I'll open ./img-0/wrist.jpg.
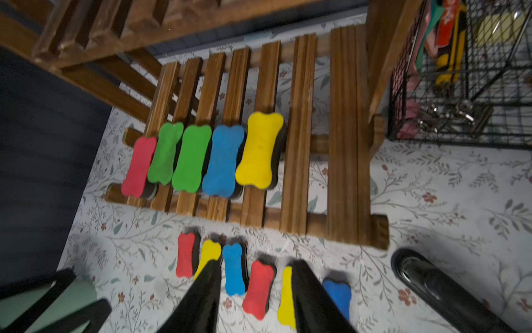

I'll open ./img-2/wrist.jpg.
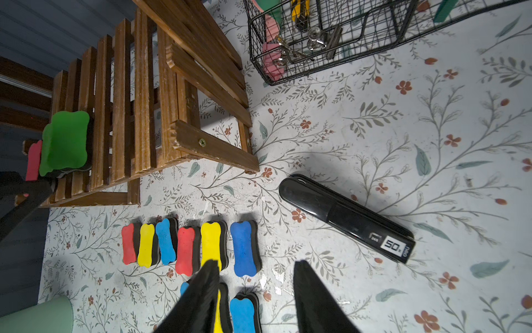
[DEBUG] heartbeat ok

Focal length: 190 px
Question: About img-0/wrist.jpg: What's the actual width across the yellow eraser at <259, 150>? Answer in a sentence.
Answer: Measured across, the yellow eraser at <259, 150> comes to 4 centimetres.

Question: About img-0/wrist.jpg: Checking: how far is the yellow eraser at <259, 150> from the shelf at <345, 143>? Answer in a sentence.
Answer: A straight line from the yellow eraser at <259, 150> to the shelf at <345, 143> would be 8 centimetres long.

